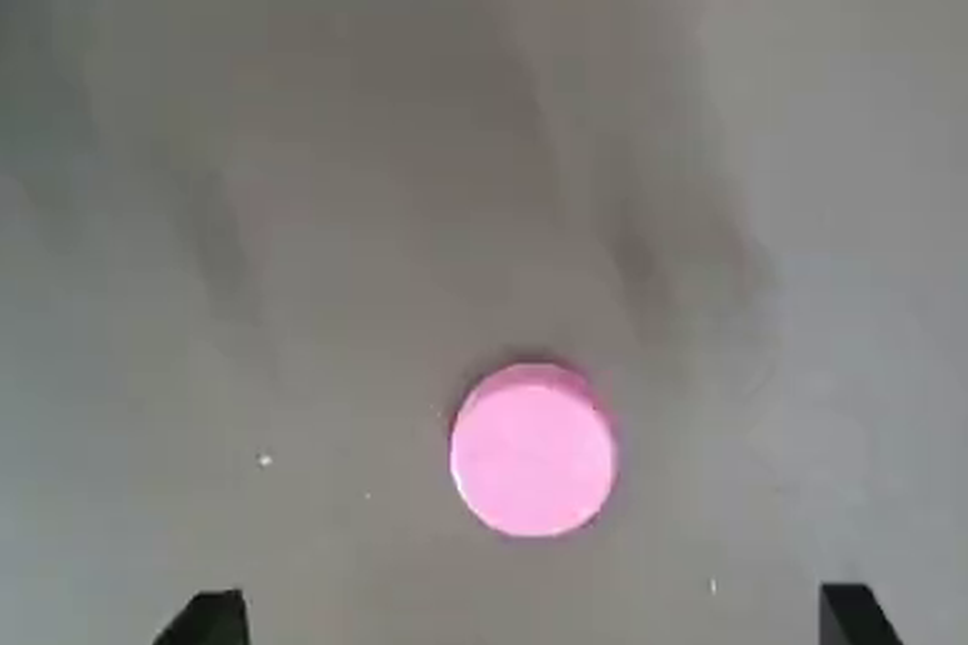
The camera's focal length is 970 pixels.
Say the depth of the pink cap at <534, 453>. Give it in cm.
22.4 cm or so.
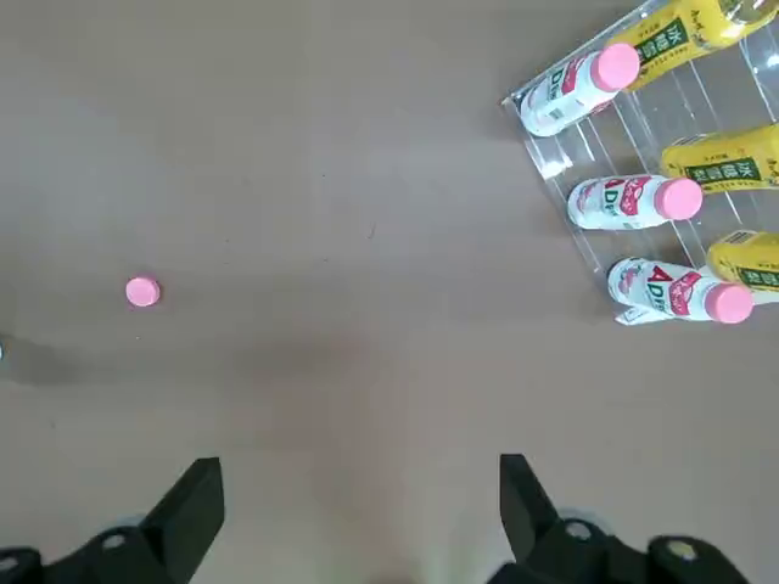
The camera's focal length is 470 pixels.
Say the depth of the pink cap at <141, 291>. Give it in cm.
61.8 cm or so.
